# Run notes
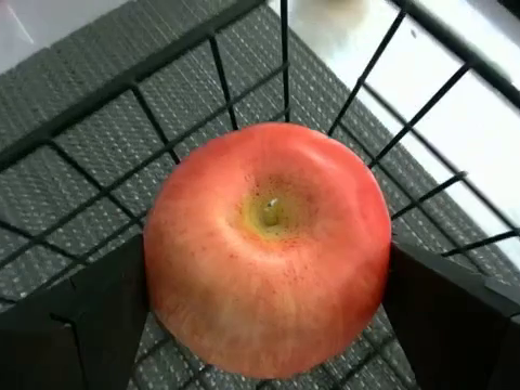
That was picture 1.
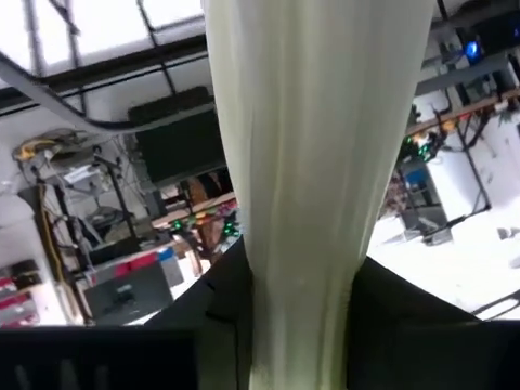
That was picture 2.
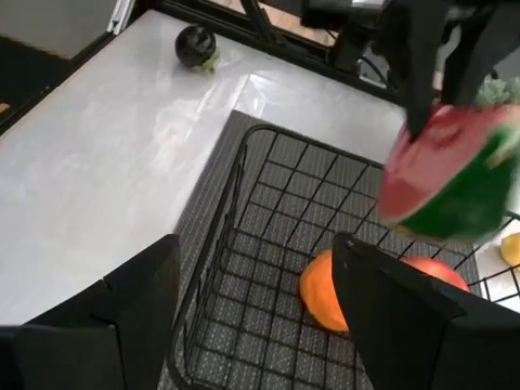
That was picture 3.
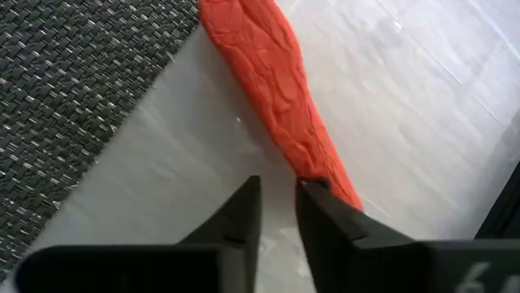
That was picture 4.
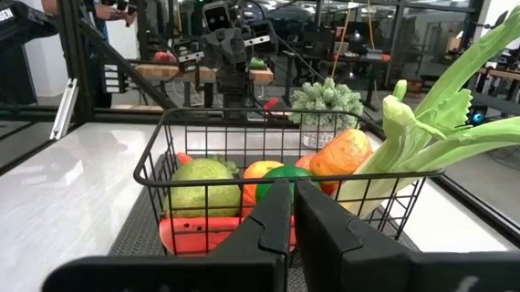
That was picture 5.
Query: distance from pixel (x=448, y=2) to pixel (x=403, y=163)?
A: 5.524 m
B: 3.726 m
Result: A
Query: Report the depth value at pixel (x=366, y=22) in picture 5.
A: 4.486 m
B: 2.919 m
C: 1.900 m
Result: A
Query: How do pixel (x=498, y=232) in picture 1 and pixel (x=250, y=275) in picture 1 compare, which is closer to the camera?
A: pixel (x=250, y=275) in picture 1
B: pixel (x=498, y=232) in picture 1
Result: A
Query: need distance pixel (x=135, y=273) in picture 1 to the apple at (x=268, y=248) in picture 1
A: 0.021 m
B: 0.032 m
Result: B
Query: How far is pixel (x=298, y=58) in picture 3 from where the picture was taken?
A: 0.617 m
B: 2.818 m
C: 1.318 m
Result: A
